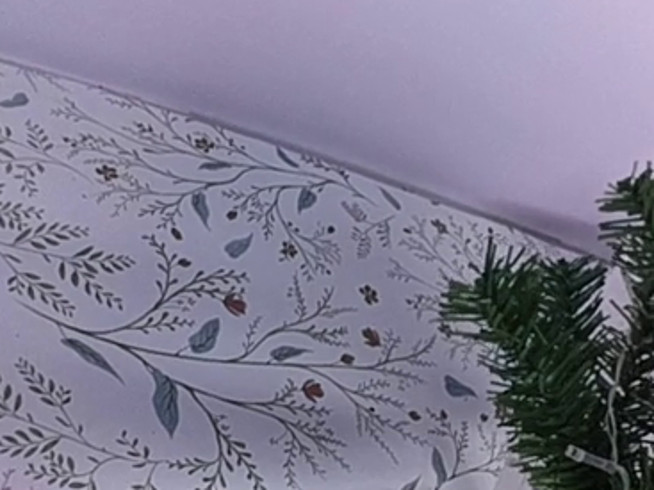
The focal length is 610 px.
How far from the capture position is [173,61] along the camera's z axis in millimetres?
472

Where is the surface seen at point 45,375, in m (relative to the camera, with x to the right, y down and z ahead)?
(-0.150, 0.066, 0.294)

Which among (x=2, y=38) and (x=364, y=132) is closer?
(x=2, y=38)

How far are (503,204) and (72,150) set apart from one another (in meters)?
0.47

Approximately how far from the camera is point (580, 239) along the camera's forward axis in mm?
743

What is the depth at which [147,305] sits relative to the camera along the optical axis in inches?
13.96

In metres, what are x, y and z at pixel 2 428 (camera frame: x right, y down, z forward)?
(-0.163, 0.087, 0.264)

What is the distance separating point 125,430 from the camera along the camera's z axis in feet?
0.98

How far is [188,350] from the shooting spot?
35.0 cm

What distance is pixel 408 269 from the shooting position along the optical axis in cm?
51.0

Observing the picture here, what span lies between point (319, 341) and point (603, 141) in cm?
40.5

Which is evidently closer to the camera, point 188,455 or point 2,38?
point 188,455

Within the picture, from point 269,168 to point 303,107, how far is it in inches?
2.85

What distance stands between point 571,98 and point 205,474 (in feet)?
1.56

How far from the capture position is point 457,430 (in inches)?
16.54

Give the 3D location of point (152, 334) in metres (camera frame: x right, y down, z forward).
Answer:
(-0.103, 0.051, 0.344)

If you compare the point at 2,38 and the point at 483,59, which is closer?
the point at 2,38

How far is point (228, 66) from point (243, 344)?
0.24 meters

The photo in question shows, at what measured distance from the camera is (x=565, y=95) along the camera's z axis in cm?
55.1

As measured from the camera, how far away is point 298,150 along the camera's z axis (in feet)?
1.85

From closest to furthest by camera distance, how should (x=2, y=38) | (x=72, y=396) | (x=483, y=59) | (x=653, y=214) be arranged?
(x=653, y=214)
(x=72, y=396)
(x=2, y=38)
(x=483, y=59)

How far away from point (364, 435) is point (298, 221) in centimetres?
17.5

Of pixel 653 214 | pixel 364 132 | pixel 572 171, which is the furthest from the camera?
pixel 572 171
